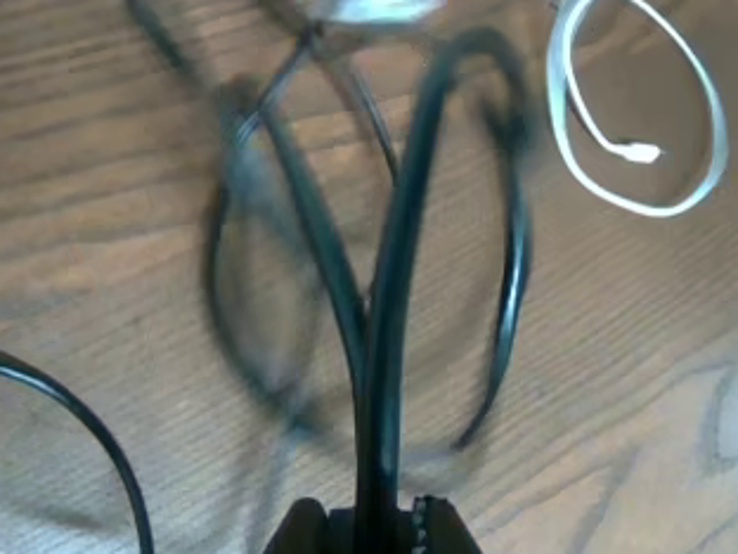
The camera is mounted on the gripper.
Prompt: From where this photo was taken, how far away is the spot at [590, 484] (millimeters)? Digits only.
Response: 370

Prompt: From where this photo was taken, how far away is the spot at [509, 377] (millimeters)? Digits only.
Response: 360

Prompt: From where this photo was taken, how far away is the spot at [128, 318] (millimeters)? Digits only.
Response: 290

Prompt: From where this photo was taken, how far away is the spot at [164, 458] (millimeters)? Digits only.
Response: 288

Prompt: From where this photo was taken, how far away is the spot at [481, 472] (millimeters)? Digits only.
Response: 346

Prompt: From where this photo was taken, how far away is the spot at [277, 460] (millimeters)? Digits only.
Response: 306

